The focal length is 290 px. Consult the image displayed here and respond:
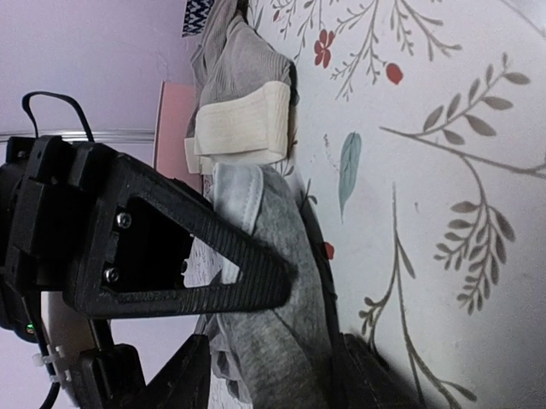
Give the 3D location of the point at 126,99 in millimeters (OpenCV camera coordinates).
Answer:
(-400, -282, 707)

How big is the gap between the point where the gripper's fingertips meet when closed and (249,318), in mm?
13

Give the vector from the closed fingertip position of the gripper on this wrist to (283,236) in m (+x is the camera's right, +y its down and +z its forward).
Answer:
(0.004, -0.039, 0.012)

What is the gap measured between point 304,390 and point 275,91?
128 millimetres

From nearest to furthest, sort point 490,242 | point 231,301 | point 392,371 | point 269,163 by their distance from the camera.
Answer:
point 490,242
point 392,371
point 231,301
point 269,163

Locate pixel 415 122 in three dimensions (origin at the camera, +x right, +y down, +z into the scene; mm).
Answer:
(39, -21, 70)

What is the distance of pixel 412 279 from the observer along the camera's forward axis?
70 millimetres

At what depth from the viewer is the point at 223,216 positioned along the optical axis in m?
0.109

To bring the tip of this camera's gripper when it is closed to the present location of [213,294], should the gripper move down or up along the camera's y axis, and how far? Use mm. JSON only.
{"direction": "up", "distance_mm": 19}

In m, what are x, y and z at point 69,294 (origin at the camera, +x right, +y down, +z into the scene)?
(-0.083, 0.038, 0.095)

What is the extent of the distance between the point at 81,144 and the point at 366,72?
0.106 metres

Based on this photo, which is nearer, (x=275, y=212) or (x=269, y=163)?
(x=275, y=212)

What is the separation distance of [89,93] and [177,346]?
69.1 cm

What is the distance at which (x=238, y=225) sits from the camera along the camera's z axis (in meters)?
0.107

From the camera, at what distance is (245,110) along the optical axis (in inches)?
6.85

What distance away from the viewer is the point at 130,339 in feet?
1.818

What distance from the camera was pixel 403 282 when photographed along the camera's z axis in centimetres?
7.3

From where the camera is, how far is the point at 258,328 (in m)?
0.094

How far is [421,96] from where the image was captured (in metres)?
0.067

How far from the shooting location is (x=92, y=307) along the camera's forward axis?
94 millimetres

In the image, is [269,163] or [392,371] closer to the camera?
[392,371]

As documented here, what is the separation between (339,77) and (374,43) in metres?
0.023

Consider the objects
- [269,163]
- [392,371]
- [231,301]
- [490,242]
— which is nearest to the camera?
[490,242]

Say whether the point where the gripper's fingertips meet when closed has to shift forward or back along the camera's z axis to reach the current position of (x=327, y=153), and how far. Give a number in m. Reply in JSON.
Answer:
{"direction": "forward", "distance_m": 0.020}

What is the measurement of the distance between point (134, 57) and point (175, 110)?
0.240 m

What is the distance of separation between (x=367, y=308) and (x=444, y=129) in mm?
60

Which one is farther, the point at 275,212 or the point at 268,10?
the point at 268,10
